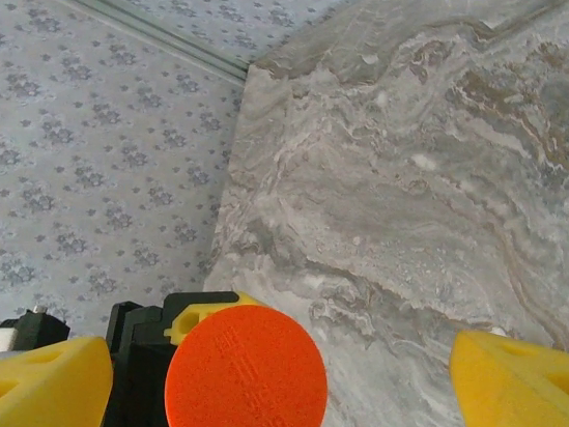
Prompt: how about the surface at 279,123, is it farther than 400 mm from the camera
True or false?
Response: true

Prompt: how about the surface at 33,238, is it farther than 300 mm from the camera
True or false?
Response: true

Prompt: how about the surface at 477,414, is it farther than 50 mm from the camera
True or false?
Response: true

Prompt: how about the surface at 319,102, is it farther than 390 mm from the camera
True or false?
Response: true

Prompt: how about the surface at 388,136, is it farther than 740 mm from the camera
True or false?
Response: false

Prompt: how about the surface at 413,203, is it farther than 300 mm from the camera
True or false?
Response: true

